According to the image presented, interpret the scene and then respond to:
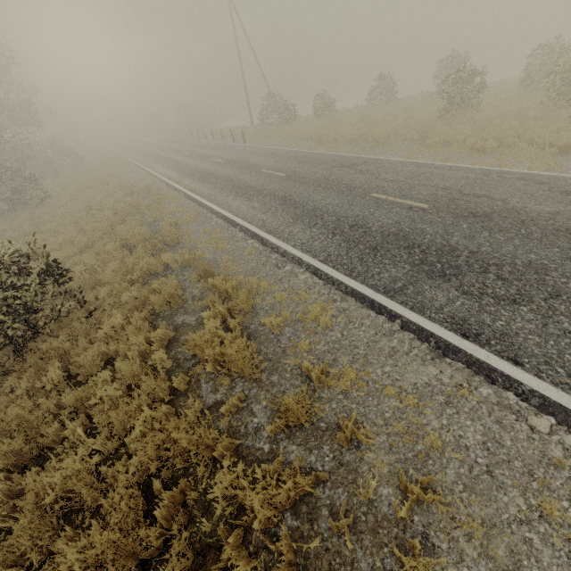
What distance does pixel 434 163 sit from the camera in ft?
35.2

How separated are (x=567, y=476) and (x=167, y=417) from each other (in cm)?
512

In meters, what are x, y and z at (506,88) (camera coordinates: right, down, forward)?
(14.84, -13.22, 19.19)

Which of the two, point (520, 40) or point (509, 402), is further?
point (520, 40)

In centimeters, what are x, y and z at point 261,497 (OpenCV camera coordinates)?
(-25, 221, 297)

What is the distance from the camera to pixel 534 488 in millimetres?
2980

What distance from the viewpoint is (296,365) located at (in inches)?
191

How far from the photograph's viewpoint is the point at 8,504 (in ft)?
12.8

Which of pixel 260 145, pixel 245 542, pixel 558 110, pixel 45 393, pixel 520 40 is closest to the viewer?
pixel 245 542

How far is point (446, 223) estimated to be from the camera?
6945 mm

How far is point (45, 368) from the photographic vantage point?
19.0 ft

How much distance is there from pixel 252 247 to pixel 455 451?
676 cm

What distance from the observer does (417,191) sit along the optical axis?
28.8 feet

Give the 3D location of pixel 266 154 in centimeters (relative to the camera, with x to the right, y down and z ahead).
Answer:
(-119, -809, 1767)

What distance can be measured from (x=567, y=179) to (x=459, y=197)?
280 cm

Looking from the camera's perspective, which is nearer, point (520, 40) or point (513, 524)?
point (513, 524)

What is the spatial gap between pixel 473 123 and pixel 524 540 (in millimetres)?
17230

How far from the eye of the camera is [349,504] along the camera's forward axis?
319 centimetres

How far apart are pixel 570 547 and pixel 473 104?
783 inches

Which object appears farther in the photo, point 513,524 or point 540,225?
point 540,225

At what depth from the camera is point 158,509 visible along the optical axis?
11.1 feet

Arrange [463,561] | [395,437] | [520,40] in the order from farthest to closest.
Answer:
[520,40]
[395,437]
[463,561]
